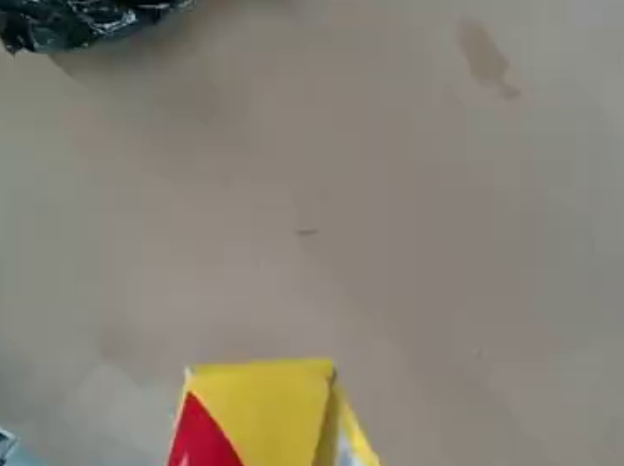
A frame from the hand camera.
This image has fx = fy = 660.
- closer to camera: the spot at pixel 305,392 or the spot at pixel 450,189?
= spot at pixel 305,392
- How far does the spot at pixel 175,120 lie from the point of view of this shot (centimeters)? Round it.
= 55
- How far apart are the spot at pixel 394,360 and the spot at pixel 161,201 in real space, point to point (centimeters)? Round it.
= 27
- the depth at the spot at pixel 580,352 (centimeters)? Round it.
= 61
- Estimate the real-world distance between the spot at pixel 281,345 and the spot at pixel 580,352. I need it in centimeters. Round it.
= 29
